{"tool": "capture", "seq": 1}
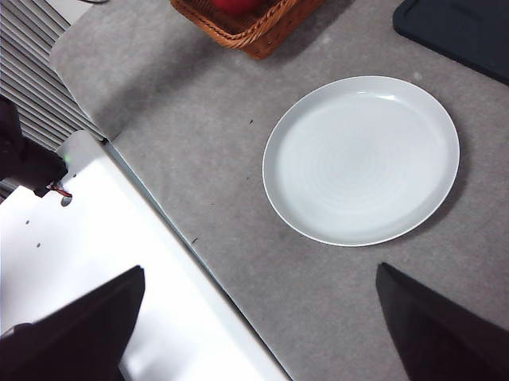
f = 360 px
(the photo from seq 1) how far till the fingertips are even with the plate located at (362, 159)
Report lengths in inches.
9.6 inches
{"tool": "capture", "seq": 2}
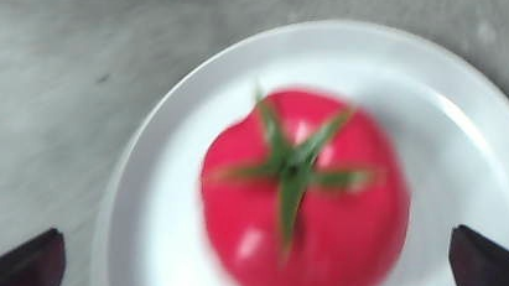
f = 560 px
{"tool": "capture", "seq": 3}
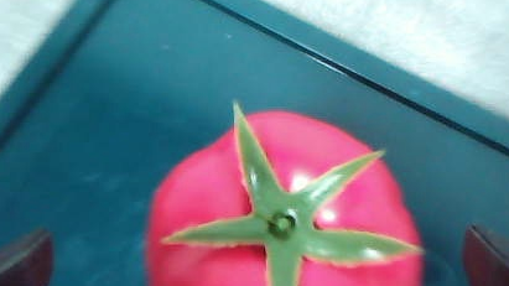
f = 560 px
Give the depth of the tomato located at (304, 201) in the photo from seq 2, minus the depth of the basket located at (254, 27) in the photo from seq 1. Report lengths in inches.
-8.9 inches
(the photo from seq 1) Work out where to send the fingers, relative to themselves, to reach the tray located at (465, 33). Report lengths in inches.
right by 8.3 inches / up by 3.5 inches / forward by 11.8 inches
